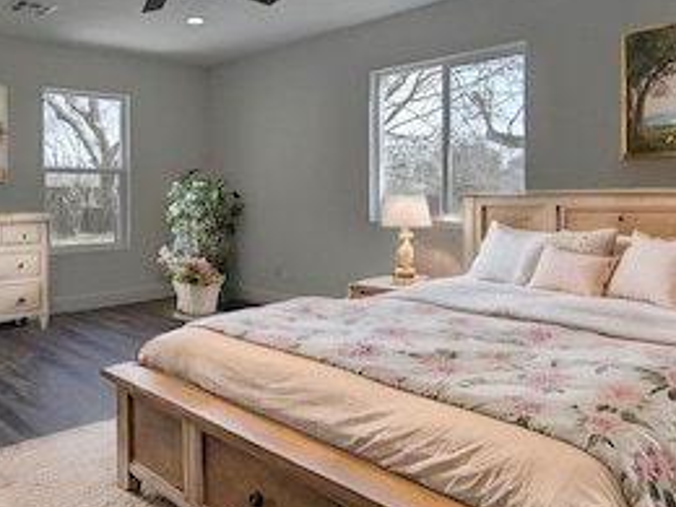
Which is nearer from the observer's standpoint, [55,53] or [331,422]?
[331,422]

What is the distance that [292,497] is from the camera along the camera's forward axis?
6.17 ft

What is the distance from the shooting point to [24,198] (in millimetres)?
5049

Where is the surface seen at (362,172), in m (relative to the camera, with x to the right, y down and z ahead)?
(0.13, -0.69, 5.35)

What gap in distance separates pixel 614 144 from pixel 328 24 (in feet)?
7.49

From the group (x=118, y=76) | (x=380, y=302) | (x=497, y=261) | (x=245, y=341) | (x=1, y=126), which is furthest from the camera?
(x=118, y=76)

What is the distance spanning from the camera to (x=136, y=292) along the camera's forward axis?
19.8 ft

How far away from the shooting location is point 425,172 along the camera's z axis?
5083mm

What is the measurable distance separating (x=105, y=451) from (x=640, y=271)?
260 cm

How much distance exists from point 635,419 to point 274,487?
3.12ft

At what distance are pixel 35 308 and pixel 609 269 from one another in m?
4.01

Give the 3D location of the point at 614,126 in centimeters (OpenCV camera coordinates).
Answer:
(152, -77, 414)

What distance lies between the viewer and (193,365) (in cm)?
226

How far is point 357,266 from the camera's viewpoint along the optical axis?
5440 mm

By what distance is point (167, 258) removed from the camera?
5566 mm

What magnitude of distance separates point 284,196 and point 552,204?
2507 mm

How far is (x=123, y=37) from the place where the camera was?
5.04m

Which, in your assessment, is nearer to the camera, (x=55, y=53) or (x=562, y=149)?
(x=562, y=149)

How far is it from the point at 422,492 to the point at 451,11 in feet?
12.7

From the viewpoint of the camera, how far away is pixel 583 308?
120 inches

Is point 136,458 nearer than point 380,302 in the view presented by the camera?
Yes

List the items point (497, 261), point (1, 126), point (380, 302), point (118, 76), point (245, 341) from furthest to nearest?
point (118, 76)
point (1, 126)
point (497, 261)
point (380, 302)
point (245, 341)

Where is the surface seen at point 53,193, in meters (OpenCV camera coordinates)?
(-2.67, -0.56, 5.36)
